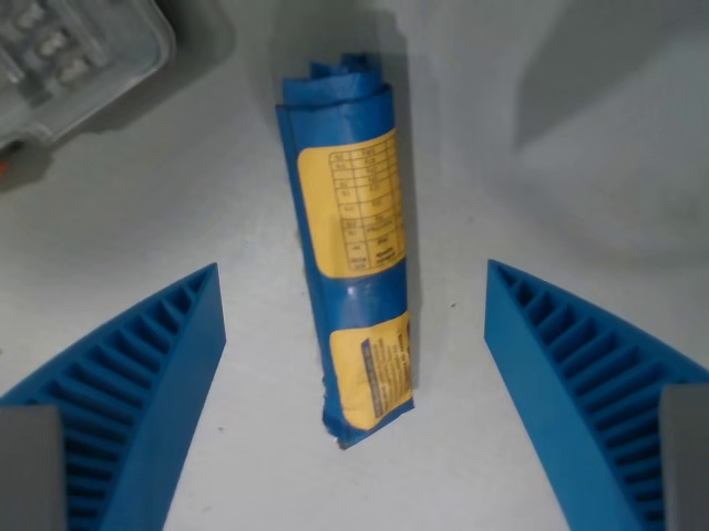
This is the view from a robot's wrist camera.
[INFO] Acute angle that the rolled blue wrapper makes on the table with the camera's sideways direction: 84 deg
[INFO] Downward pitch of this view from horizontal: 65 deg
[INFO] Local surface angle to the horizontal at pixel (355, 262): 4 deg
